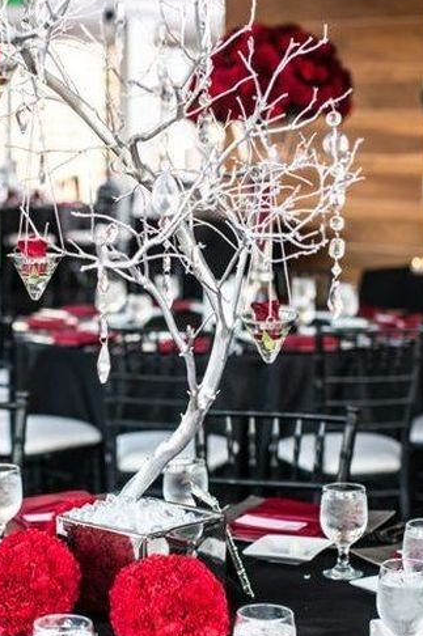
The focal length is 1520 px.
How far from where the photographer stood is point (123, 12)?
271cm

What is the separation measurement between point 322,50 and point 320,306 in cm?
237

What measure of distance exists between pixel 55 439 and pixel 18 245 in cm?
289

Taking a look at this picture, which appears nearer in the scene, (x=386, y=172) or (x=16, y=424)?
(x=16, y=424)

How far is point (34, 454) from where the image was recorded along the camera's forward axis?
17.9 feet

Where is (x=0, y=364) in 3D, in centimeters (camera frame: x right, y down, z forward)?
(-85, 19, 607)

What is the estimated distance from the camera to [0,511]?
2.95m

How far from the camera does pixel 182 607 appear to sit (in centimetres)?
237

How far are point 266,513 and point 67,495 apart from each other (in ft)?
1.46

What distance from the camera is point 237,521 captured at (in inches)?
126

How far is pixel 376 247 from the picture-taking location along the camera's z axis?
10638 mm

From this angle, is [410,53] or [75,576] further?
[410,53]

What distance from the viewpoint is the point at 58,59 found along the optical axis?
241cm

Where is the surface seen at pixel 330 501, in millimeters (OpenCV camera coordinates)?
(220, 341, 2824)

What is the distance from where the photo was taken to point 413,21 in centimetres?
1026

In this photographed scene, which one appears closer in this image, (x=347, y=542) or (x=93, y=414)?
(x=347, y=542)

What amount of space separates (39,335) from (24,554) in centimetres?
349

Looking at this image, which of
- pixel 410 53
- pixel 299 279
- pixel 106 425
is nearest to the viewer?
pixel 106 425

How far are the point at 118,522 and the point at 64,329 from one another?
11.4ft

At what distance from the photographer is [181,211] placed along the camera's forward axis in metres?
2.25

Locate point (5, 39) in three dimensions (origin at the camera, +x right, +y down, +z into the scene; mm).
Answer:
(-313, -423, 2299)

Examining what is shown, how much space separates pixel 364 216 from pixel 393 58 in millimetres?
1118

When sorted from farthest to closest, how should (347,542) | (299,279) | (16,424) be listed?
(299,279) > (16,424) > (347,542)
